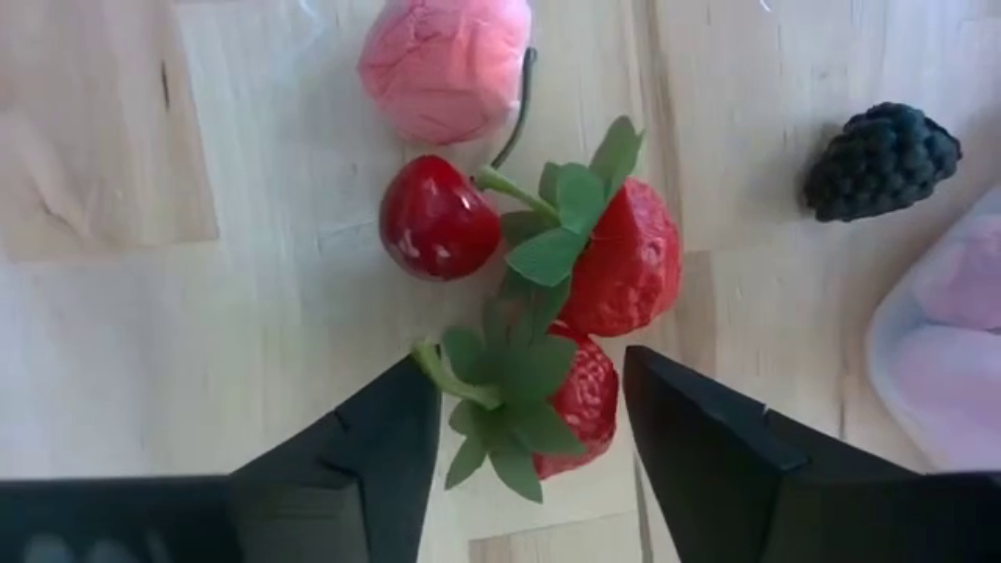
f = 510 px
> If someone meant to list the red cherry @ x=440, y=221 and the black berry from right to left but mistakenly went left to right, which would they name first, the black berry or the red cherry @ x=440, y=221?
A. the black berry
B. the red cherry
B
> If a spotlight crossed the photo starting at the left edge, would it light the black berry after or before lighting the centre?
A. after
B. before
A
